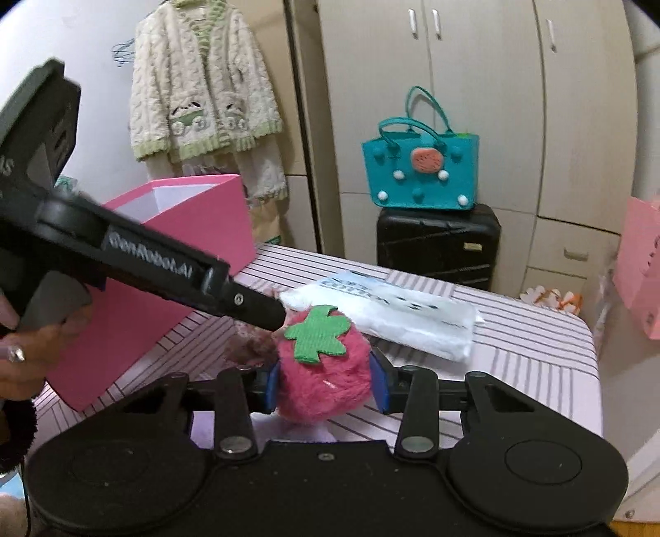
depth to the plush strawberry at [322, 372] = 0.124 m
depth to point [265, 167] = 1.220 m
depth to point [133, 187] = 1.314 m
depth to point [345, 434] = 0.177 m
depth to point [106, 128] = 1.070 m
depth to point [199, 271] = 0.117 m
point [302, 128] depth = 0.793 m
